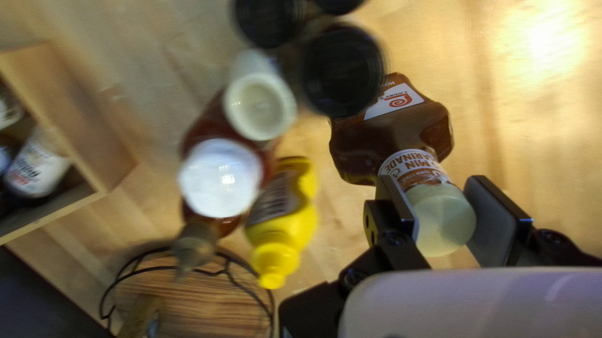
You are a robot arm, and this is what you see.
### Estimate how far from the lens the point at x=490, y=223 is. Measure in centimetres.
13.2 centimetres.

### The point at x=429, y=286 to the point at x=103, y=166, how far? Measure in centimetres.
34.6 centimetres.

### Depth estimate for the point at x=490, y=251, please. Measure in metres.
0.132 metres.

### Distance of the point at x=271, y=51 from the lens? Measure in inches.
8.5 inches.

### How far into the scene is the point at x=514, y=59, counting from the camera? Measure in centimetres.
31.3 centimetres.

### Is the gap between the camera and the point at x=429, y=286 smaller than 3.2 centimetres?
No.

